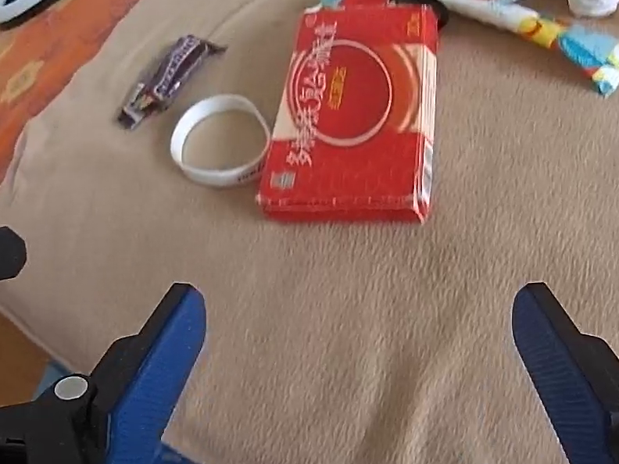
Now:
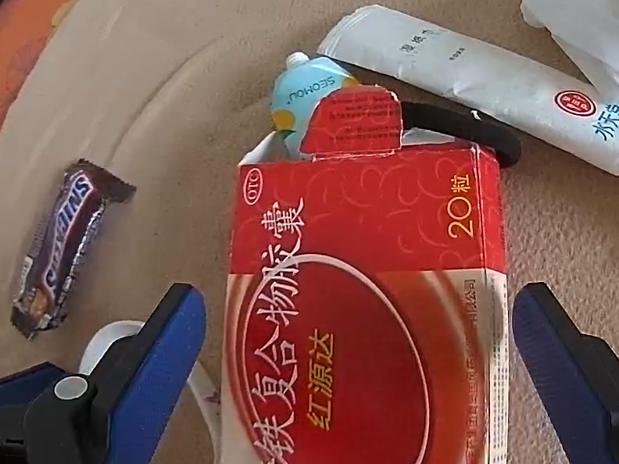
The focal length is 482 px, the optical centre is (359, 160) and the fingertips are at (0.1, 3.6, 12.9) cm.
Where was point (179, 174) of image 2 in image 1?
[256, 40]
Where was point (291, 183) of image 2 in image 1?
[331, 17]
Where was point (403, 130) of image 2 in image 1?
out of view
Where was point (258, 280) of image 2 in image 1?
[309, 52]
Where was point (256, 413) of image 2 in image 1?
[299, 107]
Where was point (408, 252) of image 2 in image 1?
[387, 39]
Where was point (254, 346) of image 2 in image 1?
[303, 78]
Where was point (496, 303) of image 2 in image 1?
[429, 61]
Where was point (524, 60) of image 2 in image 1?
out of view
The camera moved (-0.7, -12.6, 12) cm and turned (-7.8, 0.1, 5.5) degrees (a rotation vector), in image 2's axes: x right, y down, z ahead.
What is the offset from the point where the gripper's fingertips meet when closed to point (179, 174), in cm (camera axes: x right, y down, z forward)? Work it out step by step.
Match in image 1: (256, 40)
Lens distortion: small
Without the rotation = (256, 40) rotated by (7.8, -0.1, -5.5) degrees = (236, -21)
Shift in y = -21 - 174 = -195 px
Pixels from centre = -21 - 160 = -181 px
Depth = (focal length × move down - pixels from centre × move ahead) / shift = (482 × (-12.6) - (-181) × 12) / (-195) = (-6073.2 - (-2172)) / (-195) = -3901.2 / (-195) = 20.0 cm
Right of the camera ≈ -7.9 cm
Down from the camera ≈ 0.6 cm
Offset = (right, down, depth) - fingertips = (-7.9, 0.6, 20.0) - (0.1, 3.6, 12.9) = (-8.0, -3.0, 7.1) cm
Between the fingers? no
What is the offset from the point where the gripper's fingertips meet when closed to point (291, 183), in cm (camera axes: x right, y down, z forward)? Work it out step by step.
Match in image 1: (331, 17)
Lens distortion: small
Without the rotation = (331, 17) rotated by (7.8, -0.1, -5.5) degrees = (311, -54)
Shift in y = -54 - 183 = -237 px
Pixels from centre = -54 - 160 = -214 px
Depth = (focal length × move down - pixels from centre × move ahead) / shift = (482 × (-12.6) - (-214) × 12) / (-237) = (-6073.2 - (-2568)) / (-237) = -3505.2 / (-237) = 14.8 cm
Right of the camera = (x - centre x) × depth / focal length = (291 - 359) × 14.8 / 482 = -2.1 cm
Down from the camera = (y - centre y) × depth / focal length = (183 - 160) × 14.8 / 482 = 0.7 cm
Offset = (right, down, depth) - fingertips = (-2.1, 0.7, 14.8) - (0.1, 3.6, 12.9) = (-2.2, -2.9, 1.9) cm
Between the fingers? no
